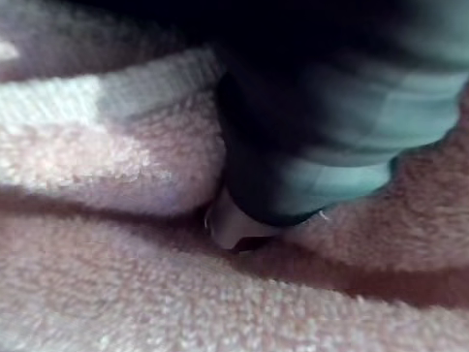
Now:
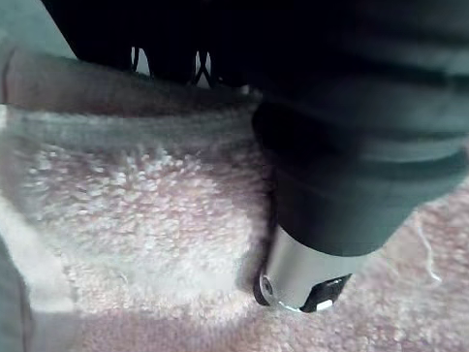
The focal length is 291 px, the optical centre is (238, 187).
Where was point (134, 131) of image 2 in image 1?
moved
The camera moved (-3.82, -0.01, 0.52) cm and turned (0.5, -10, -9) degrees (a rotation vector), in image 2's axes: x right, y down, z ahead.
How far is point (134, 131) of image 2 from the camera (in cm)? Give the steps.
In image 1: it moved, so can't triangulate
Estimated depth ≈ 7.5 cm
